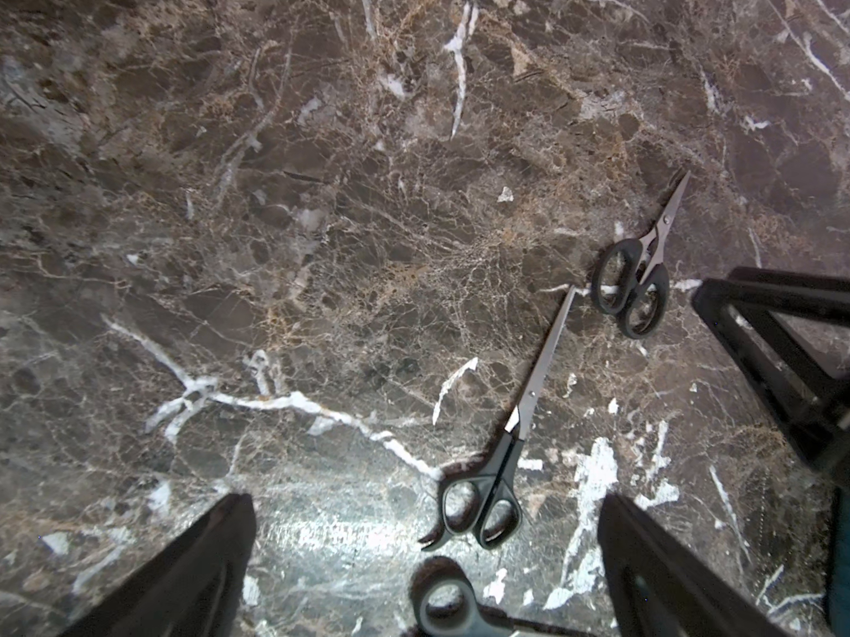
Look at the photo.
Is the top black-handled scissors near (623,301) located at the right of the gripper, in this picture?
yep
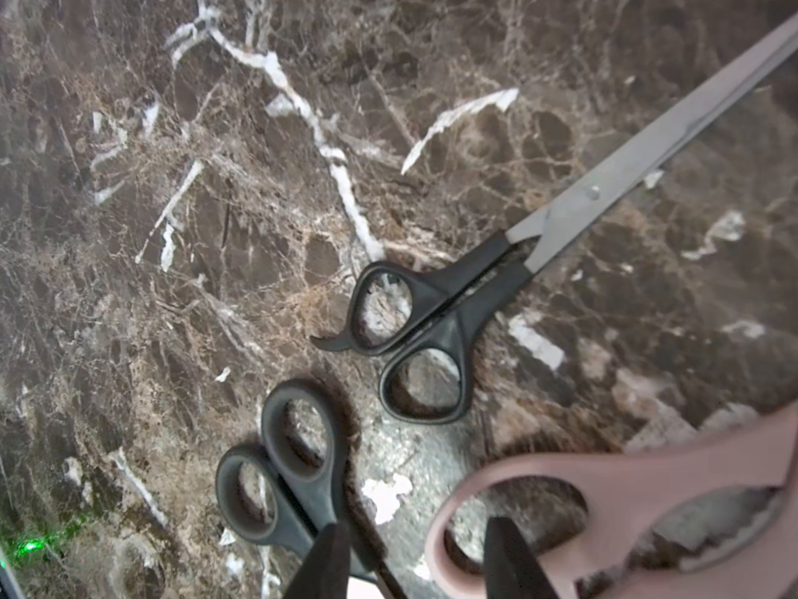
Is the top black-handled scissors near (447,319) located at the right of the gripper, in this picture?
yep
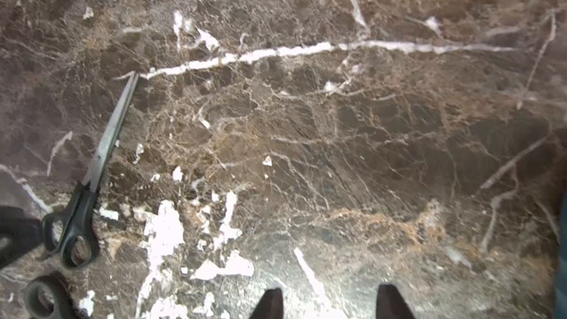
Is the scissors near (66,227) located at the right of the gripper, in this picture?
nope
